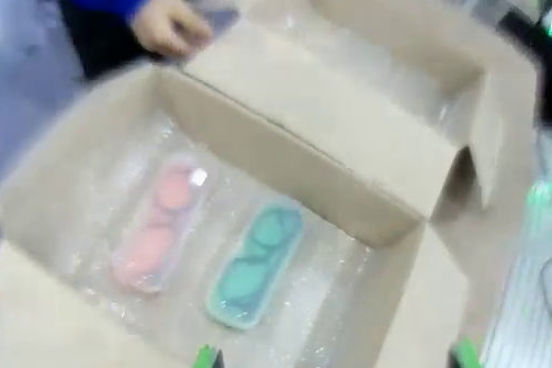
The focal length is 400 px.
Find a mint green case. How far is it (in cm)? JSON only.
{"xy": [255, 261], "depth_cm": 43.0}
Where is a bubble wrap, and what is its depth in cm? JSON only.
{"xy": [299, 305], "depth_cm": 45.5}
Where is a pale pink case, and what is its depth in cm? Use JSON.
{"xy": [157, 225], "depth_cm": 43.0}
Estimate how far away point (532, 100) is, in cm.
84.6
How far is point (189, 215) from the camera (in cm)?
44.9
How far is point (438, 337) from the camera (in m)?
0.406
